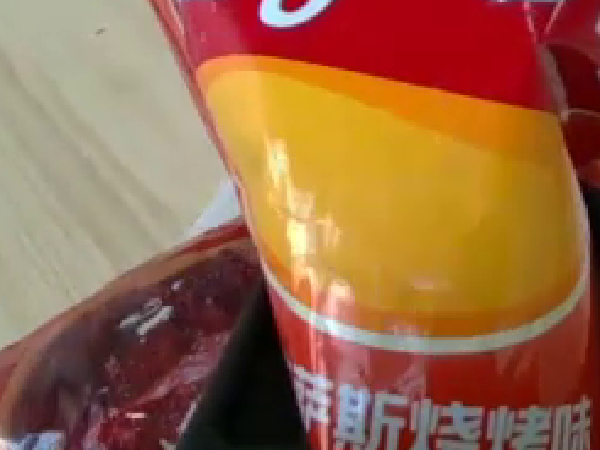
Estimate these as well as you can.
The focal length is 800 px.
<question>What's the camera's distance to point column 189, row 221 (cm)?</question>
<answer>~39.2 centimetres</answer>
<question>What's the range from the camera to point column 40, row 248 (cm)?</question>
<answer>~41.3 centimetres</answer>
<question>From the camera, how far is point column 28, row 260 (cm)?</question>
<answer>~41.1 centimetres</answer>
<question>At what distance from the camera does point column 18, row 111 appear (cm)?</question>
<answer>~49.0 centimetres</answer>
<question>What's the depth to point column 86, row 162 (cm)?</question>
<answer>~44.2 centimetres</answer>
